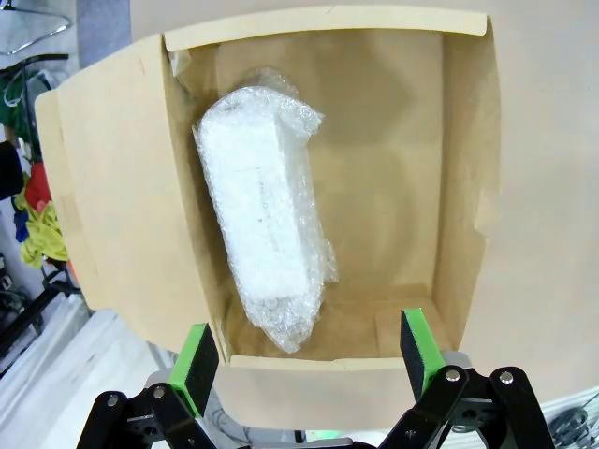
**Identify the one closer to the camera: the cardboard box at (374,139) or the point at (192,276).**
the point at (192,276)

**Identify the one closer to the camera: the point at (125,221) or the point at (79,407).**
the point at (125,221)

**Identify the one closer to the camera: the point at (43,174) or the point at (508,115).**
the point at (508,115)

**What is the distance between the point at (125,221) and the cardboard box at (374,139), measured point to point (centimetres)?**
~19.8 centimeters

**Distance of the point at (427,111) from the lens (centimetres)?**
~24.2 centimeters

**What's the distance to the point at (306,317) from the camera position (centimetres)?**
~23.5 centimeters

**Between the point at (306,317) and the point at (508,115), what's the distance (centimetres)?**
~22.9 centimeters

